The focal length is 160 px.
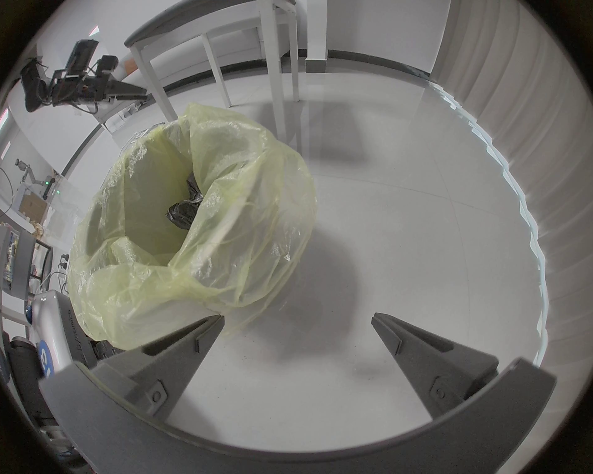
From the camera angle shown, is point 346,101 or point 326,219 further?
point 346,101

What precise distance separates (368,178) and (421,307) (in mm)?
333

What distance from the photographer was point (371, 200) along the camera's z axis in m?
0.366

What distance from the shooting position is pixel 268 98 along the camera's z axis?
621 millimetres

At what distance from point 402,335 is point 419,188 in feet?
1.539

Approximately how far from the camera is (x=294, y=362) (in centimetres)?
24.5

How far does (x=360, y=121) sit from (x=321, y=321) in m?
0.667

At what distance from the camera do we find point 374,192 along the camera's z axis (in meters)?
0.375

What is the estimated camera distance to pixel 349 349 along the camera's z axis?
0.248 m

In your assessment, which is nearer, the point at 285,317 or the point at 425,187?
the point at 285,317

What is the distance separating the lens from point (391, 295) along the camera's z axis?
11.05 inches

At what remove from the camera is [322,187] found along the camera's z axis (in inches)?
15.14

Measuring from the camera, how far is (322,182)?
39.1 cm

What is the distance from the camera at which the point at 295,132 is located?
0.482 m

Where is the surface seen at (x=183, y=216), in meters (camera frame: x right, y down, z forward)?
(-0.154, -0.029, 0.192)

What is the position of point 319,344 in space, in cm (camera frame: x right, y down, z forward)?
(4.2, 19.3, 25.6)

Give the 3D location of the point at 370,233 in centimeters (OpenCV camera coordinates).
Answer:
(16.1, -0.8, 33.4)

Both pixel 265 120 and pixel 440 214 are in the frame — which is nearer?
pixel 440 214

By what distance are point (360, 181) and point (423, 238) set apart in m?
0.212

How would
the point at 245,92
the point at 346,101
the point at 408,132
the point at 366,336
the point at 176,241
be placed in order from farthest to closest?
the point at 245,92, the point at 346,101, the point at 408,132, the point at 366,336, the point at 176,241

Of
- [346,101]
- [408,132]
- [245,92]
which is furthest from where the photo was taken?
[245,92]

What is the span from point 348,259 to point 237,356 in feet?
0.940

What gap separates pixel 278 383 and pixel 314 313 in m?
0.151
